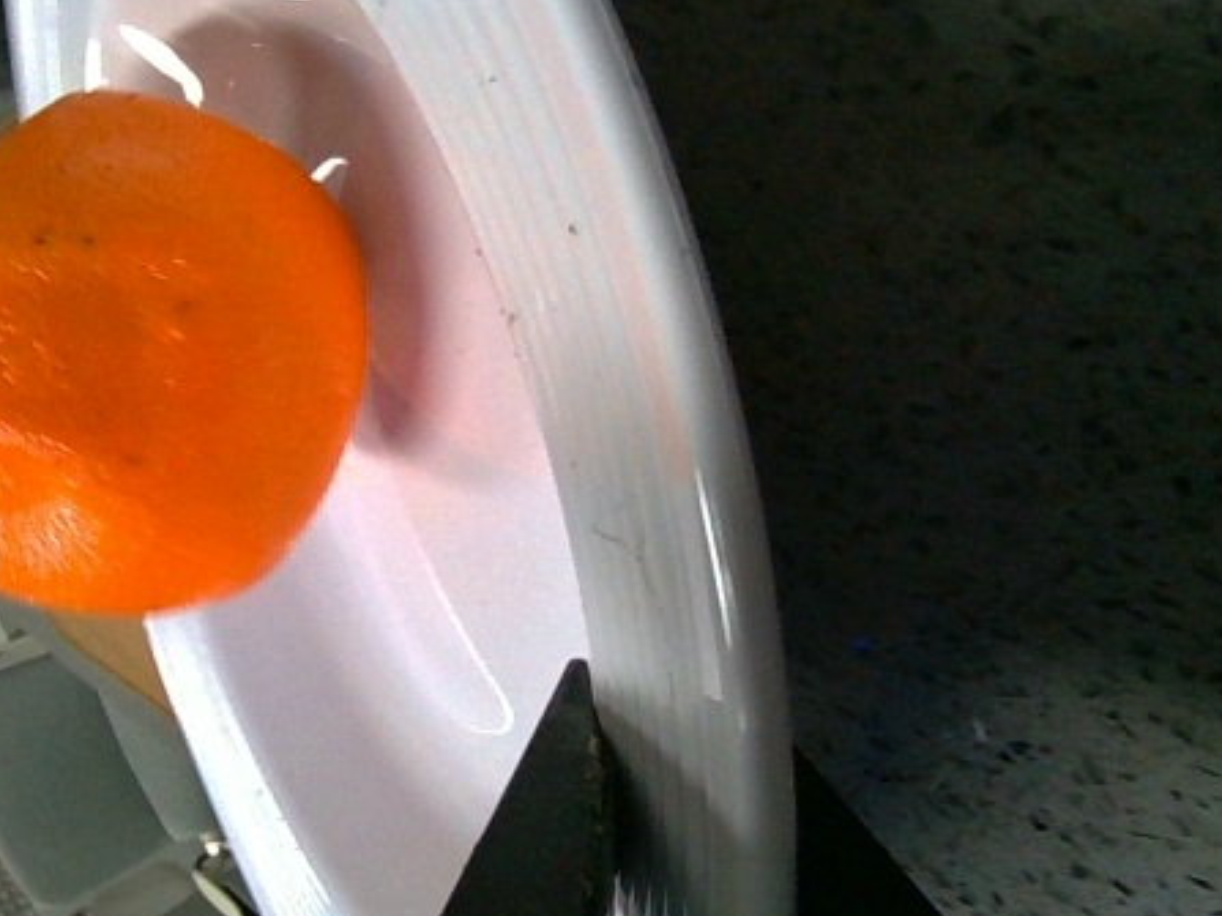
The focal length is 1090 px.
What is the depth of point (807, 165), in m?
0.102
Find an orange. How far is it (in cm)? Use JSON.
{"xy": [118, 397], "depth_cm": 12.6}
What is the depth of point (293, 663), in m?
0.211
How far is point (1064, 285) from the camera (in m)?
0.089
